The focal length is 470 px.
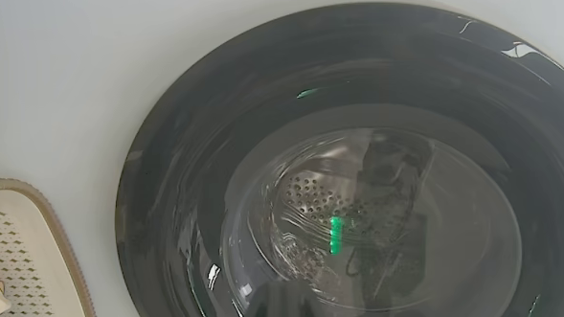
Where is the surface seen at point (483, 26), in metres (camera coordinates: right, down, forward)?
(0.130, -0.085, 0.311)

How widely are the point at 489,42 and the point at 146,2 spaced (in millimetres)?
248

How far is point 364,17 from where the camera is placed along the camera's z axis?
33.0 cm

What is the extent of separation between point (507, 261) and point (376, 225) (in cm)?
12.8

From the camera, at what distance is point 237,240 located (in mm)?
493

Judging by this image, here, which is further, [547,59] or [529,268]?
[529,268]

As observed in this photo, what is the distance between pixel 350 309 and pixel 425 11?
0.341m

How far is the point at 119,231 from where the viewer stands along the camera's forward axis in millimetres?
445

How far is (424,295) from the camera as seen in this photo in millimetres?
495

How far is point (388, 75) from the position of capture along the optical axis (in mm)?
354

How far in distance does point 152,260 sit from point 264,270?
0.126 m

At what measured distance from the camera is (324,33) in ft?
1.113

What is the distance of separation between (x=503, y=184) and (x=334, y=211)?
0.163 meters

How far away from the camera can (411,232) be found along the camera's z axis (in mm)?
474

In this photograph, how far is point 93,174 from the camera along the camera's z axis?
1.505ft

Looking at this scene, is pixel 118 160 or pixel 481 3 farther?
pixel 118 160

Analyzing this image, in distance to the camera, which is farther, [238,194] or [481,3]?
[238,194]

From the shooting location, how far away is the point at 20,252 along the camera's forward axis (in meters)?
0.501

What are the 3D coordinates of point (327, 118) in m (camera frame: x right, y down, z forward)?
(0.037, -0.032, 0.393)

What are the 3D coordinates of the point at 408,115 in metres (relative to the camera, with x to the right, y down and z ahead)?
(0.101, -0.034, 0.382)

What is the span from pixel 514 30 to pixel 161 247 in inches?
13.53
